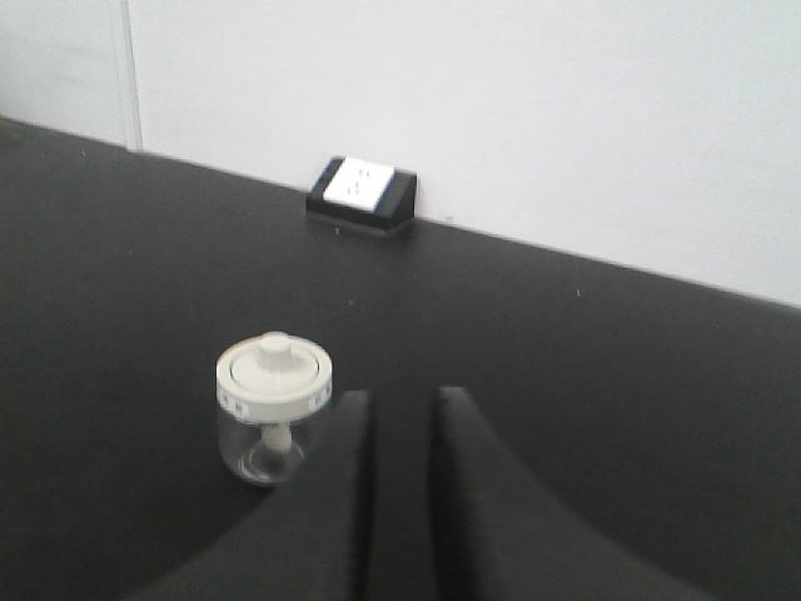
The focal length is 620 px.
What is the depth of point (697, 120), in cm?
74.7
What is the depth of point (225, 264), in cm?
75.9
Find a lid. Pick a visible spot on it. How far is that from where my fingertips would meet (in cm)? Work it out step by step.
Where the fingertips would meet: pixel (401, 434), depth ≈ 12.0 cm
Lid: pixel (273, 376), depth ≈ 42.3 cm
Ahead = object depth - fingertip depth = 42.3 - 12.0 = 30.3 cm
Right of the fingertips ≈ -8.7 cm
Down from the fingertips ≈ 3.5 cm
Distance = √(ahead² + right² + down²) = √(30.3² + (-8.7)² + 3.5²) = 31.7 cm
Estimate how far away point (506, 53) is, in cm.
81.3
